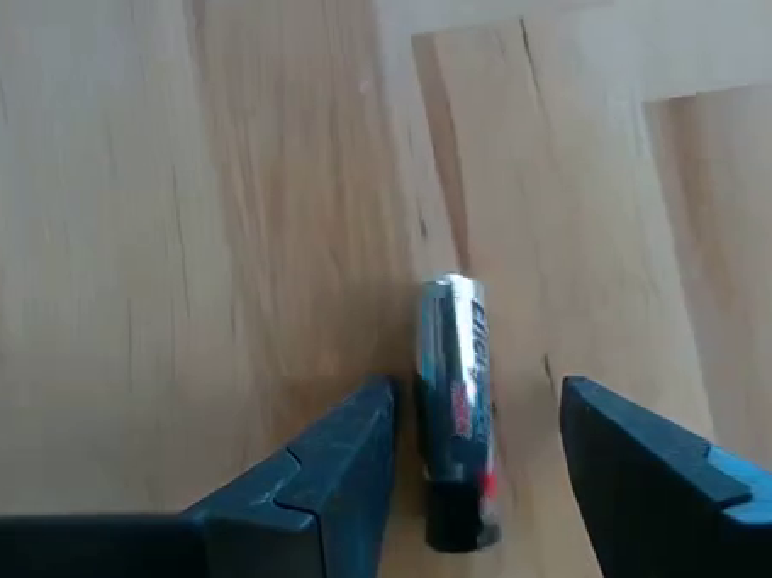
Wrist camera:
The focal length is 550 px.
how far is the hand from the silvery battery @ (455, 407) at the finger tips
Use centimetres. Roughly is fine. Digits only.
1
